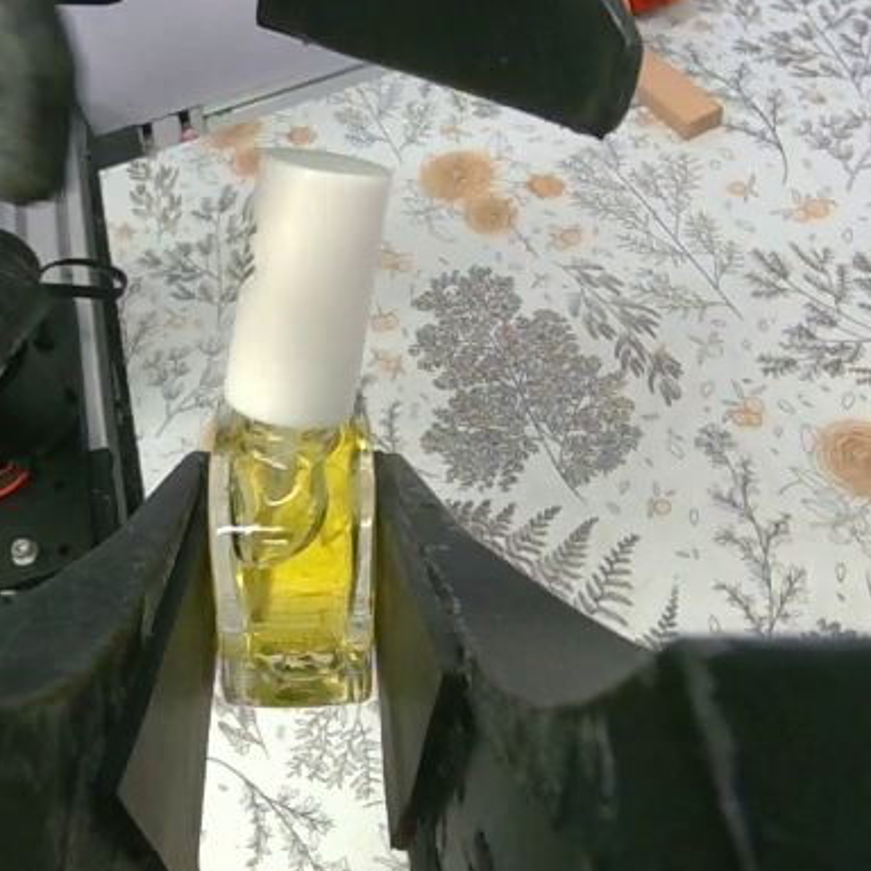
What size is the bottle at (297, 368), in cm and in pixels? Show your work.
Actual size ~ 6.6 cm
Edges: (285, 703), (305, 152)
Size in the image = sqrt((305 - 285)**2 + (703 - 152)**2) = 551 px
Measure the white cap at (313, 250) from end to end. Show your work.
Actual size ~ 3.1 cm
Edges: (284, 427), (329, 154)
Size in the image = sqrt((329 - 284)**2 + (427 - 154)**2) = 277 px
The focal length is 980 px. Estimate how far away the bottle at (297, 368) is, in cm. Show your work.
Distance = focal length * actual size / size in the image = 980 * 6.6 / 551 = 11.7 cm
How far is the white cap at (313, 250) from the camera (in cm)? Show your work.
Distance = focal length * actual size / size in the image = 980 * 3.1 / 277 = 11.0 cm
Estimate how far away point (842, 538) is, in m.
0.42
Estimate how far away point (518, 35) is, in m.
0.13
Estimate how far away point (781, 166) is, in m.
0.56
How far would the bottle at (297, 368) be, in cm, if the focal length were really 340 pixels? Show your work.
Distance = focal length * actual size / size in the image = 340 * 6.6 / 551 = 4.1 cm
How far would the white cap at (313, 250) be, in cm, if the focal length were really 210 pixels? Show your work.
Distance = focal length * actual size / size in the image = 210 * 3.1 / 277 = 2.4 cm
